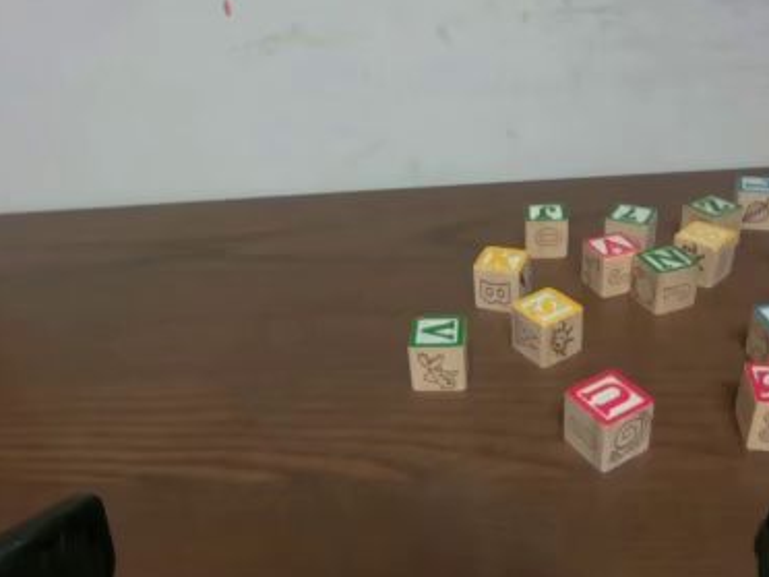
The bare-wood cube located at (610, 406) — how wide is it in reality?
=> approximately 4.4 cm
